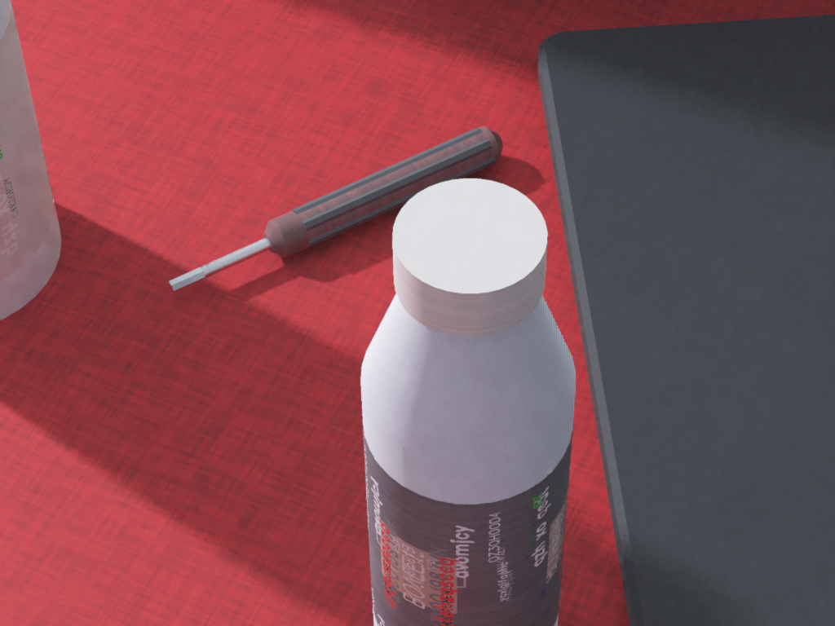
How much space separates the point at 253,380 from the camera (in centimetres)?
56.1

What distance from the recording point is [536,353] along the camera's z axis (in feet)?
1.35

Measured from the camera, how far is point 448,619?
46.5 centimetres

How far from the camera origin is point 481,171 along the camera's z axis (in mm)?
611

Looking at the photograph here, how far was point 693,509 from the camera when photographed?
0.52 metres

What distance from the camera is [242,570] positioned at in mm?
522

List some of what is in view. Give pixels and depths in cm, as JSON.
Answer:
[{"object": "bottle", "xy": [467, 417], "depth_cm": 41.2}]

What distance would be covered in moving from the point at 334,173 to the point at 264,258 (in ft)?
0.13

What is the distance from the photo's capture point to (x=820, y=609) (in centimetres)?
49.9

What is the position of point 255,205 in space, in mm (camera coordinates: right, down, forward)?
(-47, -31, 603)

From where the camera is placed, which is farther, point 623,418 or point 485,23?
point 485,23

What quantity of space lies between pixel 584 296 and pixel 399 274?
173mm

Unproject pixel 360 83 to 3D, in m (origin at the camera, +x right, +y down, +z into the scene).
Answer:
(-0.018, -0.071, 0.635)

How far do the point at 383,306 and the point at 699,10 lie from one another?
157 millimetres

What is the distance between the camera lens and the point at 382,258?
58.9 centimetres

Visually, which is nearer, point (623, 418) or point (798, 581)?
point (798, 581)

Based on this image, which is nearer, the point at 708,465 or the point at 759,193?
the point at 708,465

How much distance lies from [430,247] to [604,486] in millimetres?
159
